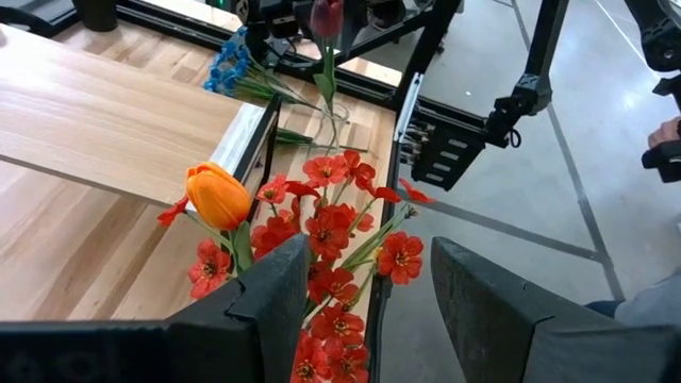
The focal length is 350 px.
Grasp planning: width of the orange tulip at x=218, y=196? 29 mm
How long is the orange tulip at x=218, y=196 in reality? 45 mm
